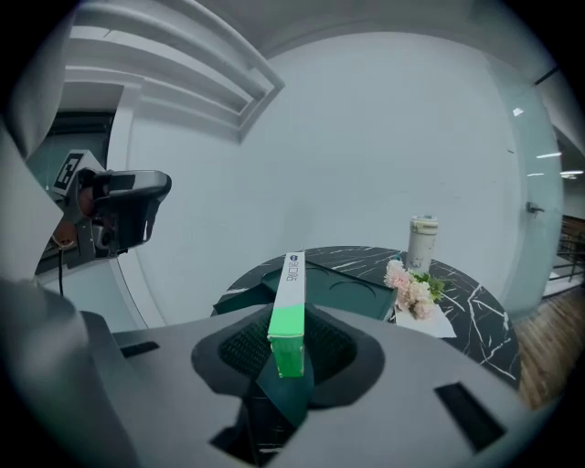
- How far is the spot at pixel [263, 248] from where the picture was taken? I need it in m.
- Approximately 1.224 m
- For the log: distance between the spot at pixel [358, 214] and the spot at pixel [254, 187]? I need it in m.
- Approximately 0.857 m
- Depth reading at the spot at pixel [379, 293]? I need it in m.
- Approximately 0.206 m
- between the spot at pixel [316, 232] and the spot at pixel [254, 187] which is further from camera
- The spot at pixel [254, 187]
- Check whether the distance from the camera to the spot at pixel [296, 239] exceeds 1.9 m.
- No
